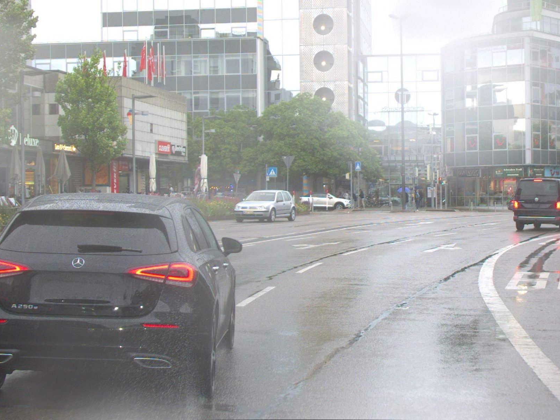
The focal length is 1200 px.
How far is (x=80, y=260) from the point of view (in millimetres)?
7557

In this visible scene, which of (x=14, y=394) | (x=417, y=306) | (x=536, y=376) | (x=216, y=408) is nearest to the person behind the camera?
(x=14, y=394)

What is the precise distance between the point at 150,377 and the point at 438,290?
11233mm

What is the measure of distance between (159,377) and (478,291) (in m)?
11.4

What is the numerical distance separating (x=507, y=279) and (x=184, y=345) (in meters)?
13.9

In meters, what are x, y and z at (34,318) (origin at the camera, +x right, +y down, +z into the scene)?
(-1.53, 0.67, 7.51)

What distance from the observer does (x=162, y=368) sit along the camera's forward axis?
7355mm

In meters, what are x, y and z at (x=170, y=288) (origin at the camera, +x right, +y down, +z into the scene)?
(-0.69, 0.49, 7.58)

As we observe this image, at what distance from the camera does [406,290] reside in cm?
1815

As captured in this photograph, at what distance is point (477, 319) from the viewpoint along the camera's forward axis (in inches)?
563

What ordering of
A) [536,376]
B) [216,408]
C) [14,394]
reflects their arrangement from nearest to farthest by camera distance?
[14,394] < [216,408] < [536,376]

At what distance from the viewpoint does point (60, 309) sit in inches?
297

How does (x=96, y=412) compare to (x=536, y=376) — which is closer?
(x=96, y=412)

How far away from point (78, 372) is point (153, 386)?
481 mm

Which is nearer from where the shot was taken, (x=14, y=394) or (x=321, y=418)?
(x=14, y=394)

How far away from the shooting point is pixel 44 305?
24.6ft

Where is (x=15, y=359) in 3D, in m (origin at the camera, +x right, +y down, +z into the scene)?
(-1.64, 0.92, 7.45)

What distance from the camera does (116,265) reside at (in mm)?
7533

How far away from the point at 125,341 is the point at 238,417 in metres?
0.86

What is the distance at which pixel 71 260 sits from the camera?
7.56 metres

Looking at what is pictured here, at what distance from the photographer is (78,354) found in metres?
7.44

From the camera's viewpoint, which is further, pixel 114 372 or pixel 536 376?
pixel 536 376

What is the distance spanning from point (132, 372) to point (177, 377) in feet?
0.93
